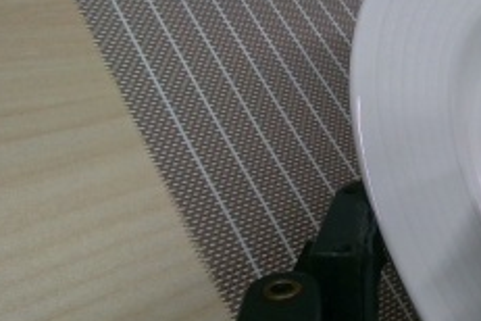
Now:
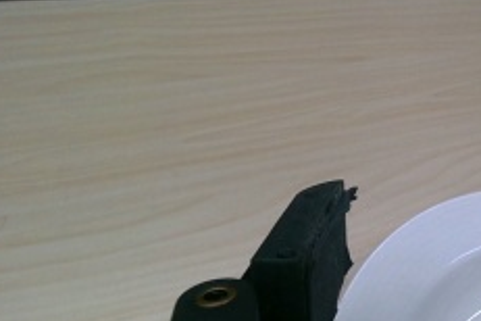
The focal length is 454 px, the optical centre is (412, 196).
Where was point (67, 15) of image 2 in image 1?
out of view
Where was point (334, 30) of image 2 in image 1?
out of view
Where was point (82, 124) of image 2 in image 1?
out of view
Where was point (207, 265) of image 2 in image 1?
out of view
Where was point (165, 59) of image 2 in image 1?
out of view
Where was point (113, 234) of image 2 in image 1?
out of view
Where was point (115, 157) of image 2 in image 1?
out of view
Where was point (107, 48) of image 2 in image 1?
out of view
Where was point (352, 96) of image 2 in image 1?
out of view
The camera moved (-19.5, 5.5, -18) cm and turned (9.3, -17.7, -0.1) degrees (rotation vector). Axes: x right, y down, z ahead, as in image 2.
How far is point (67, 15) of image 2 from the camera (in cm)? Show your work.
Match in image 1: out of view, so can't triangulate
Depth ≈ 33.8 cm
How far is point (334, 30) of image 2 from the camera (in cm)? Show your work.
Match in image 1: out of view, so can't triangulate
Depth ≈ 38.4 cm
